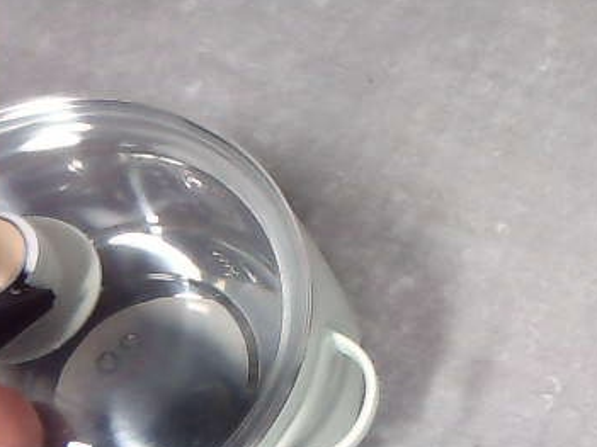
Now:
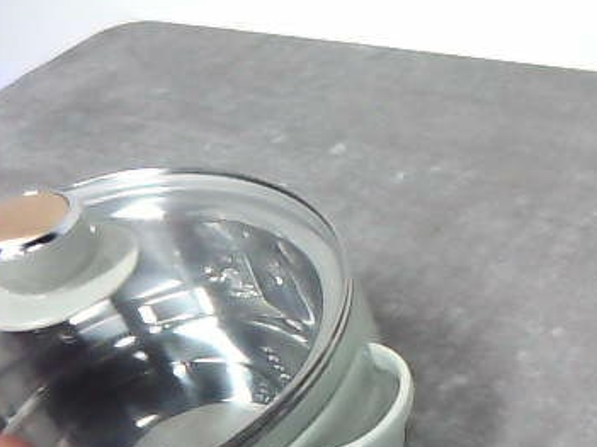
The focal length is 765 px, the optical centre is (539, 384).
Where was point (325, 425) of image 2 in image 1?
[304, 420]
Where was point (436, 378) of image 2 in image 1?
[384, 279]
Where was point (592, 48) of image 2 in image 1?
out of view
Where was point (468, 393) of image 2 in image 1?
[416, 297]
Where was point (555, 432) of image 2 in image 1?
[499, 343]
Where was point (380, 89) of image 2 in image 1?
out of view
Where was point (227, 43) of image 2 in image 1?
out of view
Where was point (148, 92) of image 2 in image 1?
out of view
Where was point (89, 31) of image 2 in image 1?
out of view
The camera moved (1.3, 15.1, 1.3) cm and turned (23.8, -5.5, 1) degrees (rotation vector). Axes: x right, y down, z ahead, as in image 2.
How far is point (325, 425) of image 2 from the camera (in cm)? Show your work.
Same point in image 1: (304, 420)
Lens distortion: small
With the camera's turn undone = (304, 420) rotated by (-23.8, 5.5, -1) degrees = (365, 764)
Shift in y = 764 - 425 = 339 px
Pixels from centre = 764 - 384 = 380 px
Depth = (focal length * move down - pixels from centre * move ahead) / shift = (765 * 15.1 - 380 * 1.3) / 339 = (11551.5 - 494) / 339 = 11057.5 / 339 = 32.6 cm
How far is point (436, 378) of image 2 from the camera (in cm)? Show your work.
Same point in image 1: (384, 279)
Lens distortion: small
With the camera's turn undone = (384, 279) rotated by (-23.8, 5.5, -1) degrees = (458, 605)
Shift in y = 605 - 378 = 227 px
Pixels from centre = 605 - 384 = 221 px
Depth = (focal length * move down - pixels from centre * move ahead) / shift = (765 * 15.1 - 221 * 1.3) / 227 = (11551.5 - 287.3) / 227 = 11264.2 / 227 = 49.6 cm
